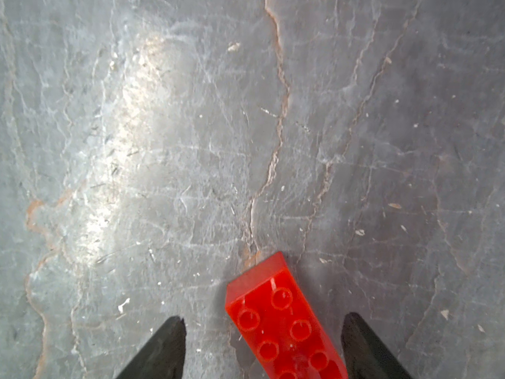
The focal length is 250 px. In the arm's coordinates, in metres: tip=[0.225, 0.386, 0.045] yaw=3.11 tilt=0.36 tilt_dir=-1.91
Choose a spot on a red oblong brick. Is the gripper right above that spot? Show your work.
Red oblong brick: pixel (287, 333)
Going straight down, the gripper lands at: (261, 329)
Error right in the image ≈ 0.010 m
Error up in the image ≈ -0.003 m
Image right, in the arm's axes = (cos(yaw), sin(yaw)) = (cos(3.11), sin(3.11)) = (-1.000, 0.032)
Image up, in the arm's axes = (-sin(yaw), cos(yaw)) = (-0.032, -1.000)
Move = error right × image right + error up × image up = 0.010 × (-1.000, 0.032) + (-0.003) × (-0.032, -1.000) = (-0.010, 0.003) m
Target = tip + move = (0.225, 0.386) + (-0.010, 0.003) = (0.215, 0.389) m
Distance to move = √((-0.010)² + 0.003²) = 0.010 m
Lined up (within 0.02 m)? 0.010 < 0.02, so yes
